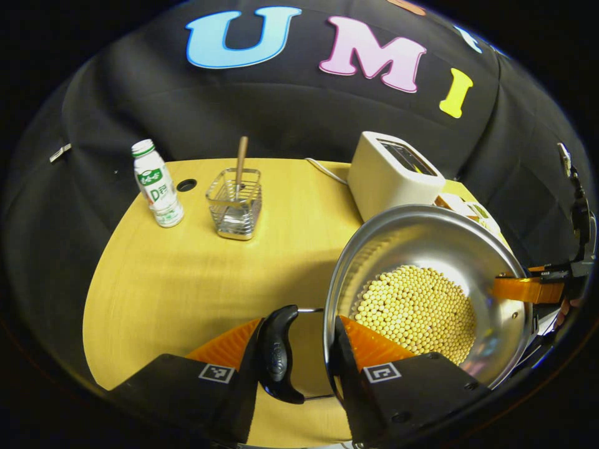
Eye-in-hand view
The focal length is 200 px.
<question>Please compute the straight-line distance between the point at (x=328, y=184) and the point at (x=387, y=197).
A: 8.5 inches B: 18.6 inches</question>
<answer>A</answer>
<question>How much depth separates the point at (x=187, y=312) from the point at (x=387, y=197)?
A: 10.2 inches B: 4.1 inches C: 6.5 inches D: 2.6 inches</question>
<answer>B</answer>
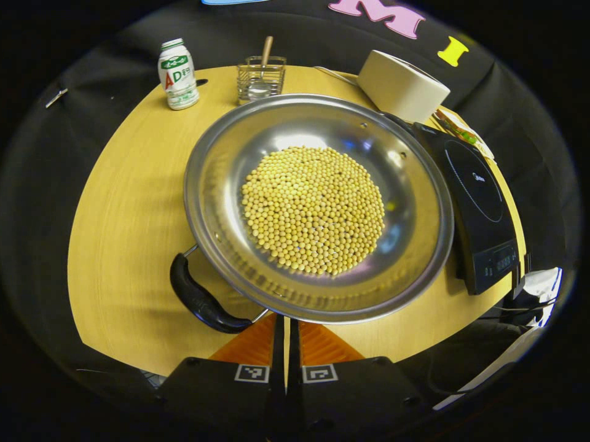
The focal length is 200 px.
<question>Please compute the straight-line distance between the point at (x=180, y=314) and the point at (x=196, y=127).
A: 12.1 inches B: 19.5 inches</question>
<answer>A</answer>
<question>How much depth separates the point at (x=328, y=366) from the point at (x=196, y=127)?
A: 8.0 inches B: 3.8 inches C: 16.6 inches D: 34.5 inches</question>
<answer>A</answer>
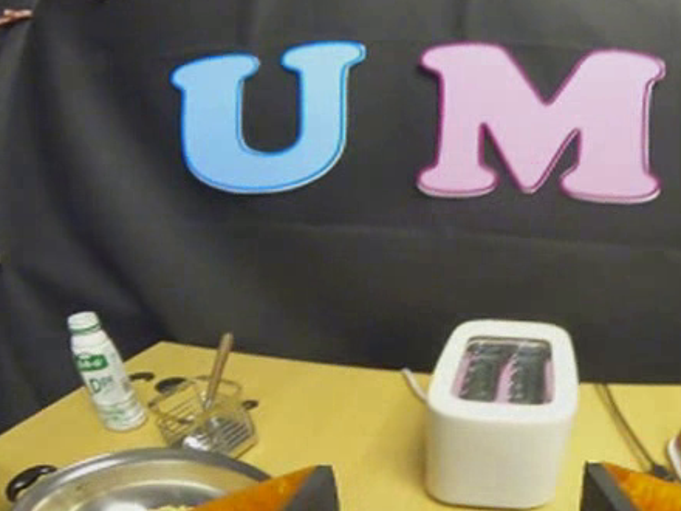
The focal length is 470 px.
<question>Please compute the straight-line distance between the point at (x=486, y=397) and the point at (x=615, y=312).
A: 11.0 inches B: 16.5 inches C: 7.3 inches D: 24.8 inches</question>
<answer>B</answer>
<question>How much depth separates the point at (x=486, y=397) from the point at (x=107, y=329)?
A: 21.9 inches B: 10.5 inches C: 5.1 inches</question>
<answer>A</answer>
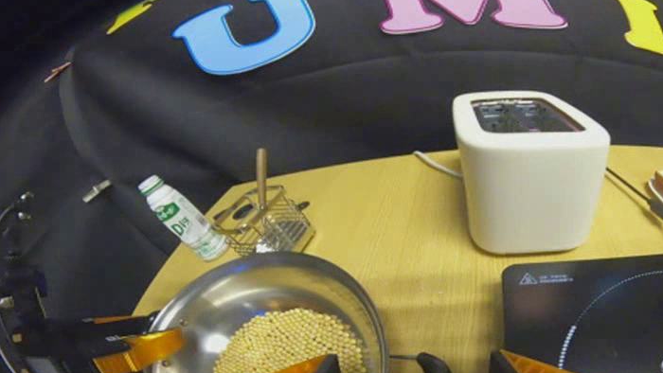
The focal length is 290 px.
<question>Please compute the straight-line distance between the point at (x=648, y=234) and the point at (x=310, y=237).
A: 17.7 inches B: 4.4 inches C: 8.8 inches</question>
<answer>A</answer>
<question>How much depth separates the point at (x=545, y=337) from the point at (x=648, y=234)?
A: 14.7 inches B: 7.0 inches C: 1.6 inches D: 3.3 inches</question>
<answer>C</answer>
